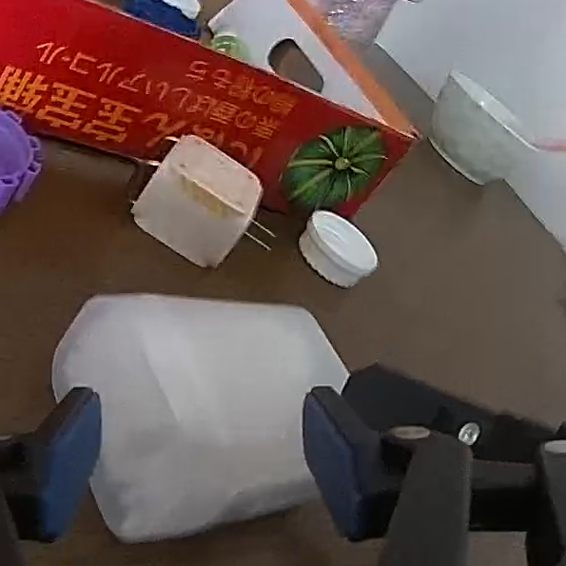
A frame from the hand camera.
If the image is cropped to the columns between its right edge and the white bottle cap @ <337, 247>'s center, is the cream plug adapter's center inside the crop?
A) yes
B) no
B
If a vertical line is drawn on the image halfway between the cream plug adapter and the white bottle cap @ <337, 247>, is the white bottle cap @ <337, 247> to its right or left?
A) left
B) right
B
